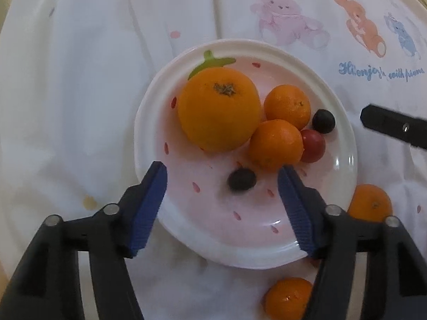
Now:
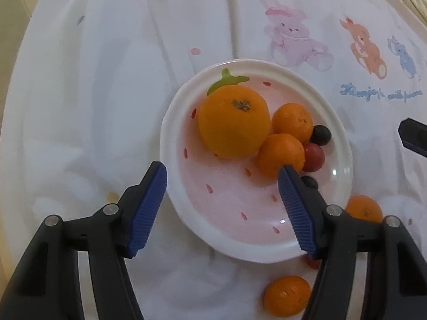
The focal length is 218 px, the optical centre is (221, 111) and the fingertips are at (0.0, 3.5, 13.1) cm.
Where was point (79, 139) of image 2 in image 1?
[50, 137]
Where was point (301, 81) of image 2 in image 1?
[295, 60]
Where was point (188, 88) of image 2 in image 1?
[166, 73]
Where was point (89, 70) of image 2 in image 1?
[59, 63]
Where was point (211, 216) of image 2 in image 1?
[198, 218]
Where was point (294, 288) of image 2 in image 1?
[296, 292]
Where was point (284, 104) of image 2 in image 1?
[277, 86]
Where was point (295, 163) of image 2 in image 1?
[292, 152]
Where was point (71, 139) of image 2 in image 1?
[43, 137]
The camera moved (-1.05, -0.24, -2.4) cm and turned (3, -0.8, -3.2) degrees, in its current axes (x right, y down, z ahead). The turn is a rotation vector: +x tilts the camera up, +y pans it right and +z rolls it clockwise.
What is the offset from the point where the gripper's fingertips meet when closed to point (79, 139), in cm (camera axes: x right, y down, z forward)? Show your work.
Match in image 1: (50, 137)
Lens distortion: too large to triangulate
Depth by eye ~ 14.4 cm
Right of the camera ~ -11.2 cm
Down from the camera ~ 2.2 cm
From the fingertips = (right, down, depth) - fingertips = (-11.2, 2.2, 14.4) - (0.0, 3.5, 13.1) = (-11.2, -1.3, 1.3) cm
Between the fingers? no
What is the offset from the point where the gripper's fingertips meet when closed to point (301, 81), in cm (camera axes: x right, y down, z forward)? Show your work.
Match in image 1: (295, 60)
Lens distortion: small
Without the rotation = (295, 60) rotated by (-3, 0.8, 3.2) degrees = (300, 76)
Parallax in y = 76 - 81 = -5 px, too small to triangulate
Depth by eye ~ 23.6 cm
Right of the camera ~ 9.2 cm
Down from the camera ~ -3.5 cm
From the fingertips = (right, down, depth) - fingertips = (9.2, -3.5, 23.6) - (0.0, 3.5, 13.1) = (9.2, -7.0, 10.5) cm
Between the fingers? no
